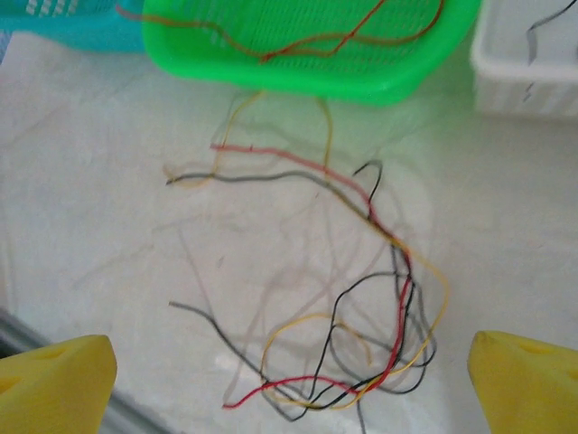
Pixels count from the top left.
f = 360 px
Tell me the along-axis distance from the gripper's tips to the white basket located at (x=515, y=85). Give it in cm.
15.9 centimeters.
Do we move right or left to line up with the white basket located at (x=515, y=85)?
Right.
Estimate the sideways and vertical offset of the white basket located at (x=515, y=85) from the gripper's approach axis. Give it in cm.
13.7 centimeters to the right and 5.1 centimeters up.
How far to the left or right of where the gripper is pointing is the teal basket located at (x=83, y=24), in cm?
18.9 centimeters to the left.
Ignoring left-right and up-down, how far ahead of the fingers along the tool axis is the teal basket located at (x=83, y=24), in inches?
11.8 inches.
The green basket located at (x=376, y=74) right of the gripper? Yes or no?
Yes.
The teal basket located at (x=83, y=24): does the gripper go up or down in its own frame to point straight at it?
Up.
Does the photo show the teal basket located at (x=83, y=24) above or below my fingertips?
Above.
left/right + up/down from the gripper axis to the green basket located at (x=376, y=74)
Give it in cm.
5.4 centimeters to the right and 5.6 centimeters up.
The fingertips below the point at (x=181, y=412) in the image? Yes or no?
No.
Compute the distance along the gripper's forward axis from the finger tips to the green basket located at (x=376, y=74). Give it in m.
0.166 meters.
